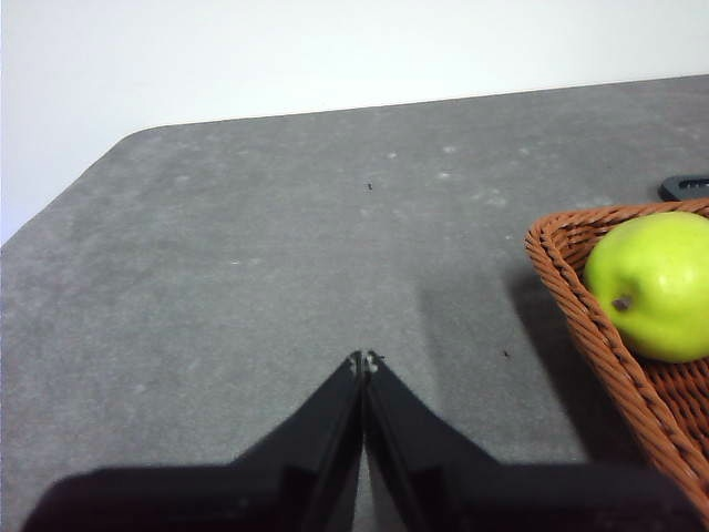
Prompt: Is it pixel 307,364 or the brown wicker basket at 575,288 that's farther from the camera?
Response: pixel 307,364

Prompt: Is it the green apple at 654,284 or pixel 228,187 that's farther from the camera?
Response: pixel 228,187

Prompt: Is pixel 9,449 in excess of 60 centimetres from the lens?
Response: No

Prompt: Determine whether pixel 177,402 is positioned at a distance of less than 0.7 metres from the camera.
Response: Yes

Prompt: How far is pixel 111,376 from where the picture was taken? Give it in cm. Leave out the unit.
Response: 30.7

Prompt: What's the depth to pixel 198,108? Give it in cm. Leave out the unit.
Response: 72.4

